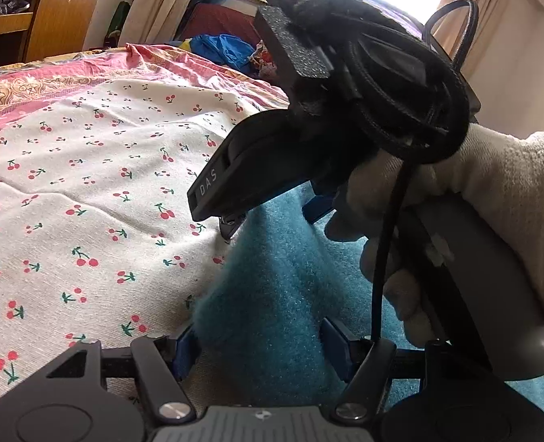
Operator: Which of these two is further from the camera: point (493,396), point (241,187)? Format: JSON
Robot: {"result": "point (241,187)"}
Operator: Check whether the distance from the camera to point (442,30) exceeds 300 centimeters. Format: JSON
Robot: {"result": false}
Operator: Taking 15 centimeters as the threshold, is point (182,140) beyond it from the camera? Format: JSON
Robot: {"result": true}
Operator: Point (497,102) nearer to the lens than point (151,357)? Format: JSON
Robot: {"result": false}
